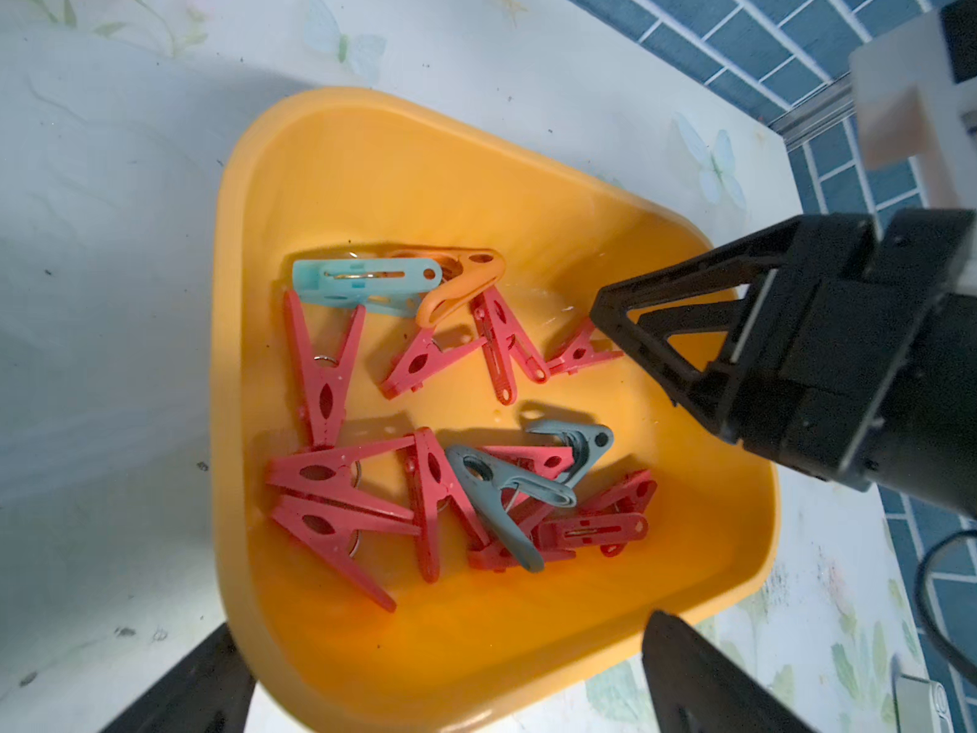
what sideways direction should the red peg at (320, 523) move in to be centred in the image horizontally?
right
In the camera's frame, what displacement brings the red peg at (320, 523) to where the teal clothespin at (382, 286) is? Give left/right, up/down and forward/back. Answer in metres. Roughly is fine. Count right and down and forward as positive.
[0.02, -0.08, 0.02]
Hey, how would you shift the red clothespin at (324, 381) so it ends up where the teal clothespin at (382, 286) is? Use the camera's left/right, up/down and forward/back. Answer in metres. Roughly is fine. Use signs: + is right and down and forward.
[0.02, -0.04, 0.01]
